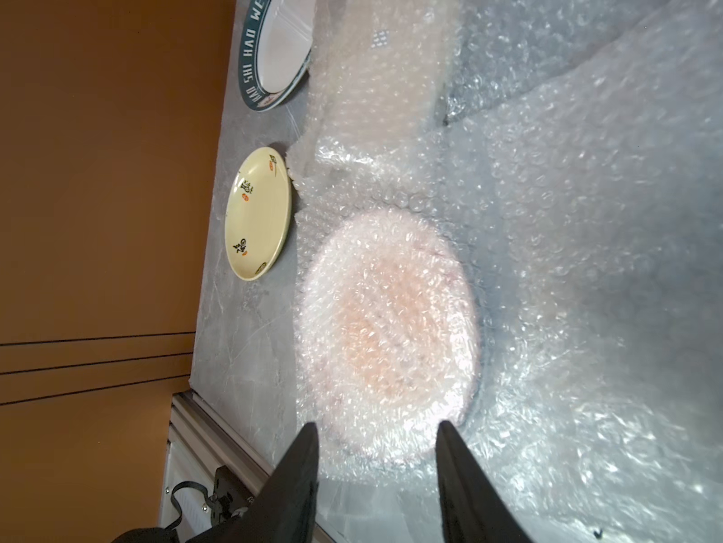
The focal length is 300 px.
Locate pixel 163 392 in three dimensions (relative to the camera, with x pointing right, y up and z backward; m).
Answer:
(-0.344, -0.195, -0.553)

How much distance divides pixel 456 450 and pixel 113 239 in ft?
1.91

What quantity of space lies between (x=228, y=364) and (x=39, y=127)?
15.27 inches

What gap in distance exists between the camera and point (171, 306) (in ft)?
1.80

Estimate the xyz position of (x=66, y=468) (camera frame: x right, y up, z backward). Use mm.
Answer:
(-433, -271, -477)

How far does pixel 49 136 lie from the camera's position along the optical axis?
0.43 meters

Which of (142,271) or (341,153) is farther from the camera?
(142,271)

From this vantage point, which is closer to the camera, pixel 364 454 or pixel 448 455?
pixel 448 455

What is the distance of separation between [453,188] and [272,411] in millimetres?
294

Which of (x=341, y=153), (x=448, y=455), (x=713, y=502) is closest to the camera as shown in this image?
(x=448, y=455)

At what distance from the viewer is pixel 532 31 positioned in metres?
0.18

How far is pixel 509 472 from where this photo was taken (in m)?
0.17

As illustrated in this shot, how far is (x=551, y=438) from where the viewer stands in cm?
16.0

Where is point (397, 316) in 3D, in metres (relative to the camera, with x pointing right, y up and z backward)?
(0.028, -0.031, -0.231)

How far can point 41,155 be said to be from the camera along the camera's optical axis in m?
0.43

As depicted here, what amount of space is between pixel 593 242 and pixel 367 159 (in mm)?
142

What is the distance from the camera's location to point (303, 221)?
32.3 centimetres

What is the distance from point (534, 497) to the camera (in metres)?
0.16

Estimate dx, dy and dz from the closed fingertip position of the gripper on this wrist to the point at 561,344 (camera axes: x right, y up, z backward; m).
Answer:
(0.103, 0.012, -0.064)

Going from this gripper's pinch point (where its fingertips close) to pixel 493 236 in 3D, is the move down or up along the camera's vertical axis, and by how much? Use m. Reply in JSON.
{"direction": "up", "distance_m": 0.070}

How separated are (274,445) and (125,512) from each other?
0.40 m

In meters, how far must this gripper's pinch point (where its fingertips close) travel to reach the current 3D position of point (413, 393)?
0.13

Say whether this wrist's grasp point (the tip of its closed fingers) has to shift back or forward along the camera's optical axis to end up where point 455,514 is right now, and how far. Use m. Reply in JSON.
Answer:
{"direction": "back", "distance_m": 0.021}

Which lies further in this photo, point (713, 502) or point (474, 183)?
point (474, 183)

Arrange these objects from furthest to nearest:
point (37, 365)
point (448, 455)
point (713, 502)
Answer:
point (37, 365)
point (713, 502)
point (448, 455)

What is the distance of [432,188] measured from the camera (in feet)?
0.73

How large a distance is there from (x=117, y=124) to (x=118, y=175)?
0.231 feet
